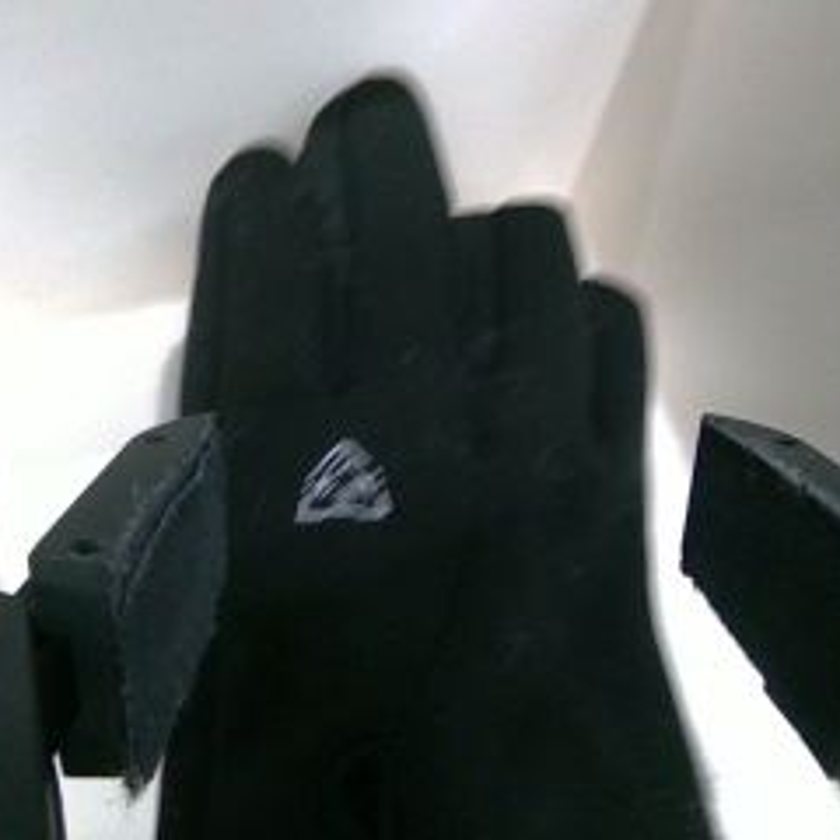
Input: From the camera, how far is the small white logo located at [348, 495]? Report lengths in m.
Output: I'd estimate 0.193 m.
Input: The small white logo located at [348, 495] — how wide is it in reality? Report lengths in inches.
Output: 0.8 in, roughly.
